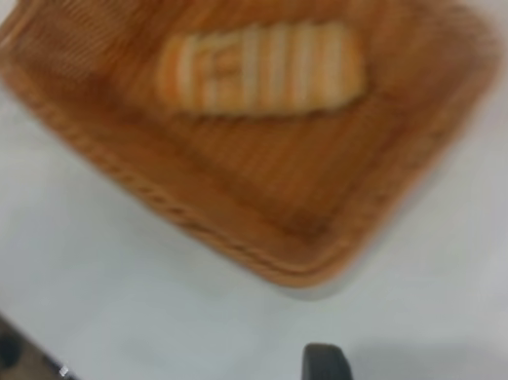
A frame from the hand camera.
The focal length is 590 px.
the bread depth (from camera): 404 millimetres.
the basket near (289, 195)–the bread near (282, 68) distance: 89 millimetres.
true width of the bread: 61 millimetres.
